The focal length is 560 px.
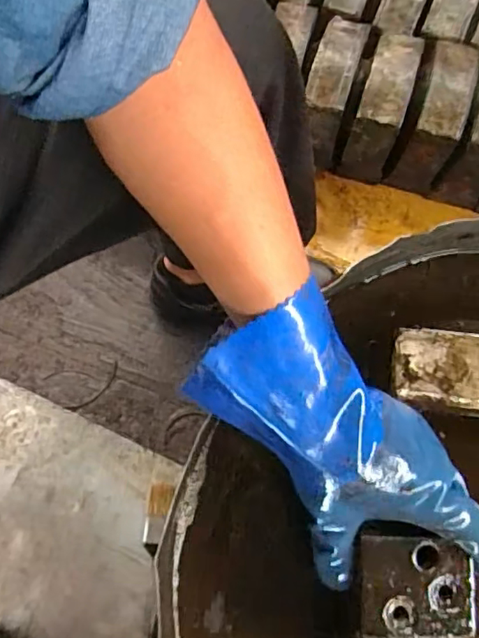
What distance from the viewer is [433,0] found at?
0.809m

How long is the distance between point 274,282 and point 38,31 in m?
0.174

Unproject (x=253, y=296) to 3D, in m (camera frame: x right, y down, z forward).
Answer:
(0.008, -0.014, 0.325)

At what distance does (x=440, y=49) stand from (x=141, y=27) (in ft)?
2.297

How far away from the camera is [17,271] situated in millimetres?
434

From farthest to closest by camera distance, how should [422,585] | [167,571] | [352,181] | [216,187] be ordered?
[352,181], [167,571], [422,585], [216,187]

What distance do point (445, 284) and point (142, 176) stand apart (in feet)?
1.222

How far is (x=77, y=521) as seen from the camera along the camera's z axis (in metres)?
0.749

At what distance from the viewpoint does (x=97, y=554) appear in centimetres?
73.5

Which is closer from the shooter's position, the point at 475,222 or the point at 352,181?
the point at 475,222

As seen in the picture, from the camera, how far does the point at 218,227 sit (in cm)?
31.0

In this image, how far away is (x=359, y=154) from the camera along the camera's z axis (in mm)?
861

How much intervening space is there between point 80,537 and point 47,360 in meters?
0.250

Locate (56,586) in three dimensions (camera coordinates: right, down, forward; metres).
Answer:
(-0.235, 0.341, 0.724)

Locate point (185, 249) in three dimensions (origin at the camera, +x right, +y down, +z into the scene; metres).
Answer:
(-0.033, -0.043, 0.336)

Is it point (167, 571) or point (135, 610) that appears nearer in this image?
point (167, 571)

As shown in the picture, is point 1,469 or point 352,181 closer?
point 1,469

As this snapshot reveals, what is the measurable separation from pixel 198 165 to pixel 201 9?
7.6 cm

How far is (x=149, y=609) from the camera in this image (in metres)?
0.720

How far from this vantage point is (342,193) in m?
0.924

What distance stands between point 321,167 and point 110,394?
0.499 metres

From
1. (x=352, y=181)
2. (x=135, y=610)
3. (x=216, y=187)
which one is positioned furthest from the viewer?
(x=352, y=181)

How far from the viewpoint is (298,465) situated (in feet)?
1.183
